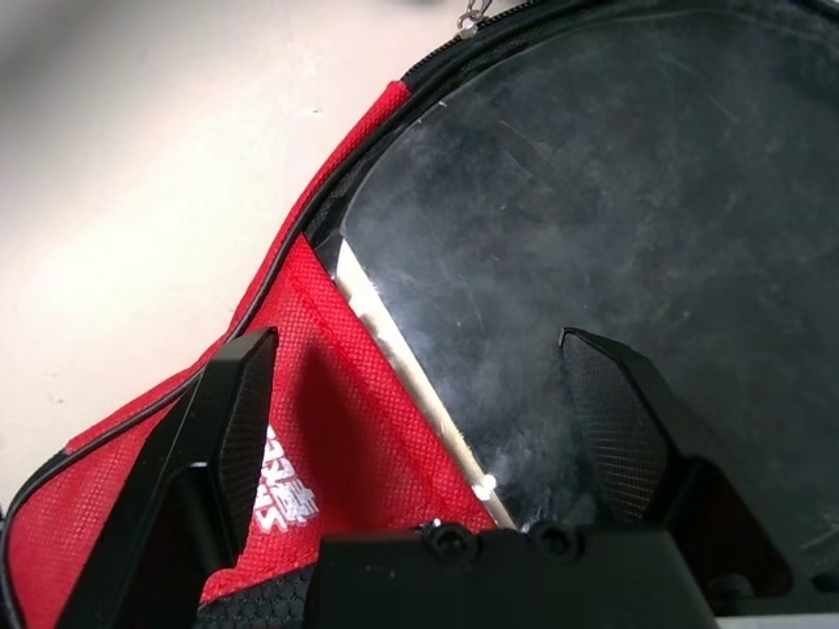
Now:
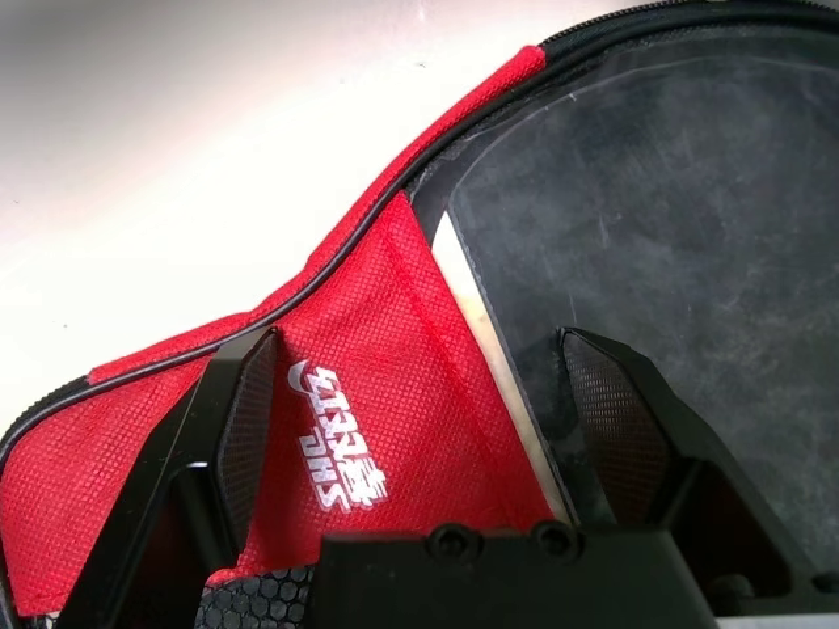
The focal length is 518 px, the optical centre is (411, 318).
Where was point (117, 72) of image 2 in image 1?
[79, 181]
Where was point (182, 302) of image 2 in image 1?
[146, 364]
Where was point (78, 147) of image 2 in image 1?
[55, 249]
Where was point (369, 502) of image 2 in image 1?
[303, 519]
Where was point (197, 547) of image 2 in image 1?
on the gripper
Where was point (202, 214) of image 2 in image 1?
[156, 286]
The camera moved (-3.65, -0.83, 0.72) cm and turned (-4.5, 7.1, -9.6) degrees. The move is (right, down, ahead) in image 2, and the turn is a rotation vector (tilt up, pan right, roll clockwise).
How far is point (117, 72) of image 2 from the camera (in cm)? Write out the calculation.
Same point in image 1: (79, 181)
Lens distortion: small
With the camera's turn undone = (79, 181) rotated by (4.5, -7.1, 9.6) degrees = (4, 55)
Shift in x = 4 - 117 = -113 px
Pixels from centre = 4 - 411 = -407 px
Depth = (focal length * move right - pixels from centre * move ahead) / shift = (518 * (-3.65) - (-407) * 0.72) / (-113) = (-1890.7 - (-293.04)) / (-113) = -1597.66 / (-113) = 14.1 cm
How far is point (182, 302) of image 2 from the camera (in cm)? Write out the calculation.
Same point in image 1: (146, 364)
Lens distortion: small
With the camera's turn undone = (146, 364) rotated by (4.5, -7.1, 9.6) degrees = (59, 271)
Shift in x = 59 - 182 = -123 px
Pixels from centre = 59 - 411 = -352 px
Depth = (focal length * move right - pixels from centre * move ahead) / shift = (518 * (-3.65) - (-352) * 0.72) / (-123) = (-1890.7 - (-253.44)) / (-123) = -1637.26 / (-123) = 13.3 cm
